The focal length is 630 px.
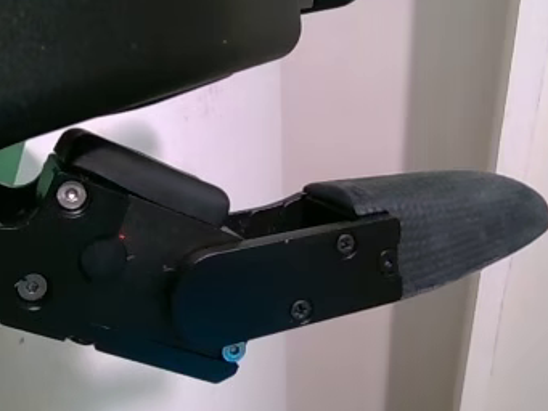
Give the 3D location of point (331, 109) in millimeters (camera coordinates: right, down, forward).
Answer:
(60, -100, 657)

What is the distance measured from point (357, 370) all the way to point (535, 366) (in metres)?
0.20

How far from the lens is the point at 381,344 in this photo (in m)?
0.76

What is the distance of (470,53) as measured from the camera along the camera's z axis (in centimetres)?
59.9

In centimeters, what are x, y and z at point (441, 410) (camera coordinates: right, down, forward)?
(20.3, 25.0, 78.2)

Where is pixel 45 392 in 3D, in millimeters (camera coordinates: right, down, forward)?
(-121, 99, 330)

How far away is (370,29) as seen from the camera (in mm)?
613

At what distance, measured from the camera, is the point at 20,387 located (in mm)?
306

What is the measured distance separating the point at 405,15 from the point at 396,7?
1.2cm

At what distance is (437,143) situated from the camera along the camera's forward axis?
64.6 centimetres

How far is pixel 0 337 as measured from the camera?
0.29 m

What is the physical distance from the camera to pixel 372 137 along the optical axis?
66.0 cm

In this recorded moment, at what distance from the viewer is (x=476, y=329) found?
666mm

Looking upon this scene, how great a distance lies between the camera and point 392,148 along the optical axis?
660 mm
